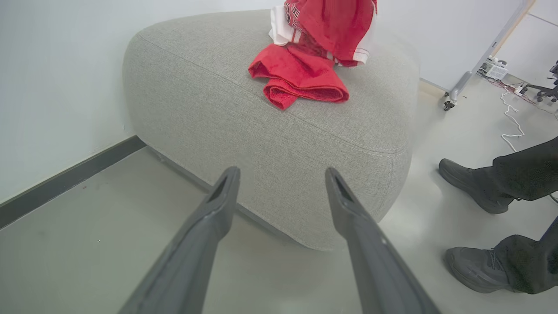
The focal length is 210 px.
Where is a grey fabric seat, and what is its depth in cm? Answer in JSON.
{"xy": [206, 119], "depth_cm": 34.1}
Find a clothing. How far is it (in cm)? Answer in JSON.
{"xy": [510, 173], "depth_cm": 63.2}
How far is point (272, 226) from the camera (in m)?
0.434
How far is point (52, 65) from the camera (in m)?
0.340
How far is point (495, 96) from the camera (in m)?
1.999
